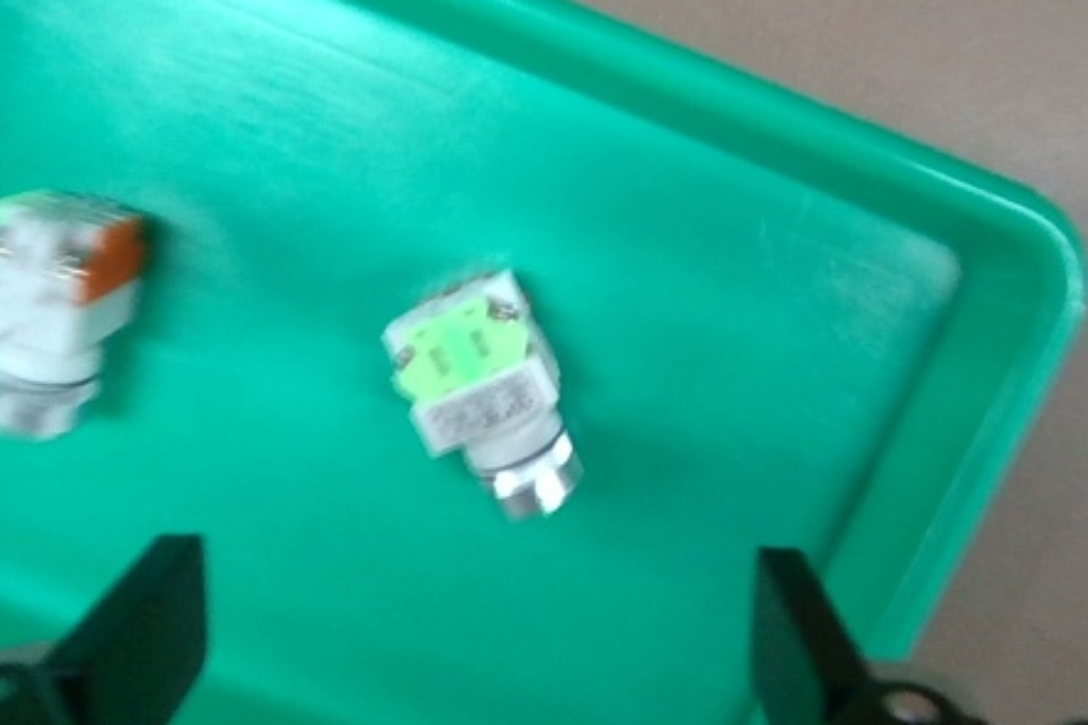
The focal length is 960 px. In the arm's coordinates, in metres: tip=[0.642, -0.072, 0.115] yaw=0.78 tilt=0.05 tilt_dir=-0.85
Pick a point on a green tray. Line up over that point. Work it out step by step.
Green tray: at (779, 355)
Going straight down, the gripper lands at: (502, 431)
Error right in the image ≈ 0.080 m
Error up in the image ≈ 0.011 m
Image right, in the arm's axes = (cos(yaw), sin(yaw)) = (cos(0.78), sin(0.78)) = (0.711, 0.703)
Image up, in the arm's axes = (-sin(yaw), cos(yaw)) = (-0.703, 0.711)
Move = error right × image right + error up × image up = 0.080 × (0.711, 0.703) + 0.011 × (-0.703, 0.711) = (0.049, 0.064) m
Target = tip + move = (0.642, -0.072) + (0.049, 0.064) = (0.691, -0.008) m
Distance to move = √(0.049² + 0.064²) = 0.081 m
Lined up to begin with (within 0.02 m)? 0.081 ≥ 0.02, so no
